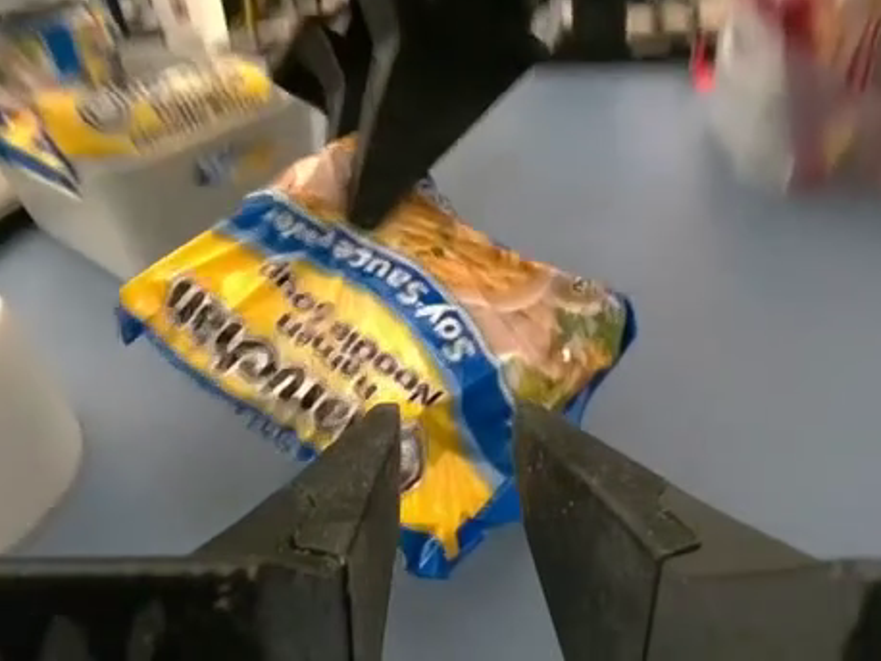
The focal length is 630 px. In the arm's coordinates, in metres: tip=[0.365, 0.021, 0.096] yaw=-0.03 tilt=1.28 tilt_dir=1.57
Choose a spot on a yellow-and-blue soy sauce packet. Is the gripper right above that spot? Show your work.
Yellow-and-blue soy sauce packet: pixel (326, 318)
Spot straight below the gripper: below the image
Offset right in the image ≈ -0.034 m
Offset up in the image ≈ 0.065 m
Image right, in the arm's axes = (cos(yaw), sin(yaw)) = (cos(-0.03), sin(-0.03)) = (1.000, -0.030)
Image up, in the arm's axes = (-sin(yaw), cos(yaw)) = (0.030, 1.000)
Move = offset right × image right + offset up × image up = -0.034 × (1.000, -0.030) + 0.065 × (0.030, 1.000) = (-0.032, 0.066) m
New position = tip + move = (0.365, 0.021) + (-0.032, 0.066) = (0.333, 0.087) m
Length of the move = √((-0.032)² + 0.066²) = 0.073 m
Lined up (within 0.02 m)? 0.073 ≥ 0.02, so no
